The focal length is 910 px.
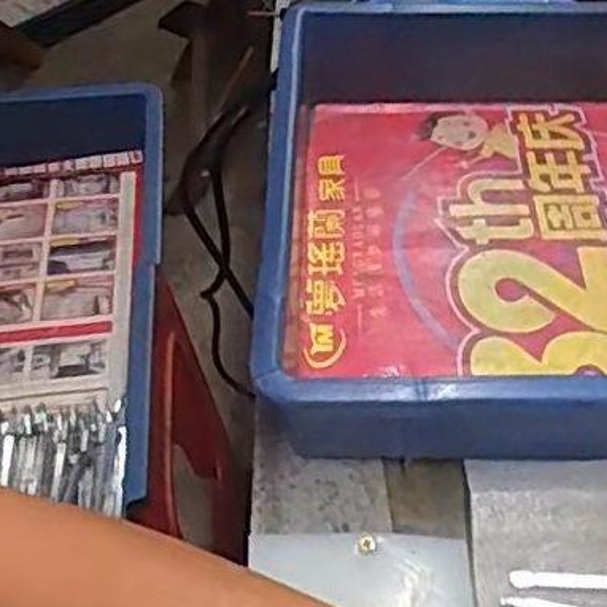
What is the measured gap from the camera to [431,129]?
22.10 inches

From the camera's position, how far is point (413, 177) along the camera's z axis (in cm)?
53.7

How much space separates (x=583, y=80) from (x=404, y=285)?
0.19 meters

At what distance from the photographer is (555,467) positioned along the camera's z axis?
41.2 centimetres

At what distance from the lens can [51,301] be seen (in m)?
0.69

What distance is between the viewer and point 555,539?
15.53 inches

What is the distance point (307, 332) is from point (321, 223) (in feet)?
0.25

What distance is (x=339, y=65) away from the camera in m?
0.56

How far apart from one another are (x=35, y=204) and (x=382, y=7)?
1.190 ft

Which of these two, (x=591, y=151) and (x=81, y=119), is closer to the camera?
(x=591, y=151)

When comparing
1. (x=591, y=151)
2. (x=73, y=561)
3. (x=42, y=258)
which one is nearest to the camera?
(x=73, y=561)

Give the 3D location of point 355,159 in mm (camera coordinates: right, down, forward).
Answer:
(31, -87, 547)

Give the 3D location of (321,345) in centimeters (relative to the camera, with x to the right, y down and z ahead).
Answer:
(1.0, 2.1, 46.6)

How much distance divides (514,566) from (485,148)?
0.853 feet

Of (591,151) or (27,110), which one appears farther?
(27,110)

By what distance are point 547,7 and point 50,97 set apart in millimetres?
408

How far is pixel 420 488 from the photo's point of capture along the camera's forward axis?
41.8 cm

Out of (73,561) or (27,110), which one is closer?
(73,561)

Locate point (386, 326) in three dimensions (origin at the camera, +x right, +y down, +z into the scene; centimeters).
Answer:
(4.3, 1.1, 47.2)

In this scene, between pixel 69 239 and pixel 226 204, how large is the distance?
15.0 centimetres

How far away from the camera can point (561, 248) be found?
0.50 metres

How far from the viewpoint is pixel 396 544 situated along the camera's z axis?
1.304 feet

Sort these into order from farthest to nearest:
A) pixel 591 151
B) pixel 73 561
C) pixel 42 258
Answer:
pixel 42 258 → pixel 591 151 → pixel 73 561
